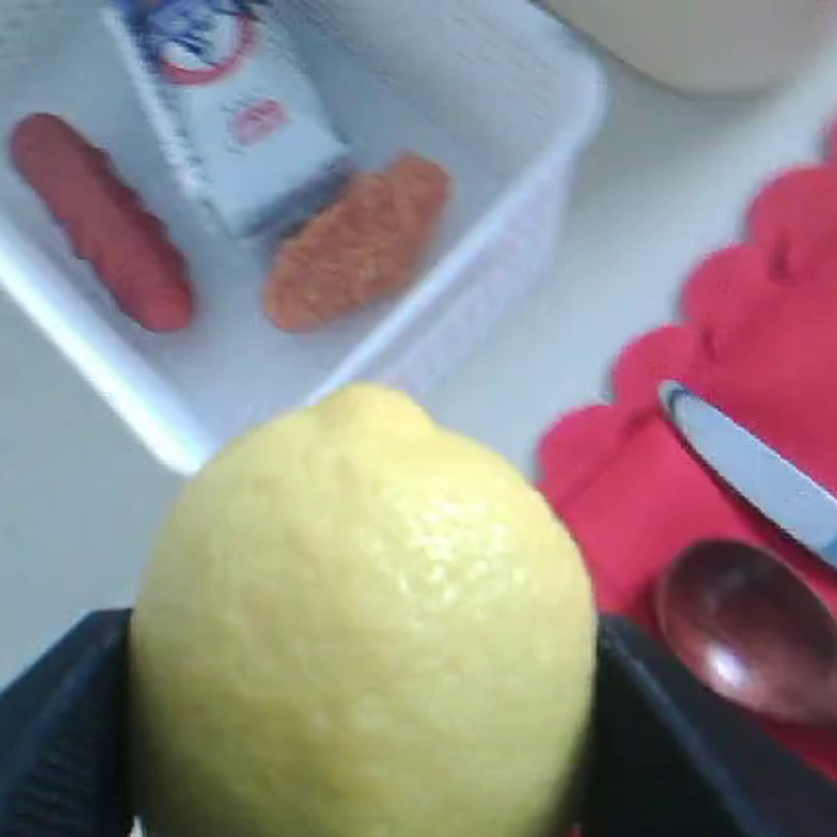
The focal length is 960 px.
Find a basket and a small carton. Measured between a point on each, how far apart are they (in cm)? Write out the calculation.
Basket: at (377, 293), depth ≈ 30.5 cm
Small carton: at (223, 110), depth ≈ 29.7 cm
Gap across the image ≈ 7.3 cm
Depth gap = 30.5 - 29.7 = 0.8 cm
Distance = √(gap across the image² + depth gap²) = √(7.3² + 0.8²) = 7.3 cm
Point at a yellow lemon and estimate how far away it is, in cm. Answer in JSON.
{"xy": [365, 672], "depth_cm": 9.1}
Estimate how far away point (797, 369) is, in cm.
29.3
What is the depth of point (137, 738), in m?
0.105
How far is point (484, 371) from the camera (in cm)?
31.5
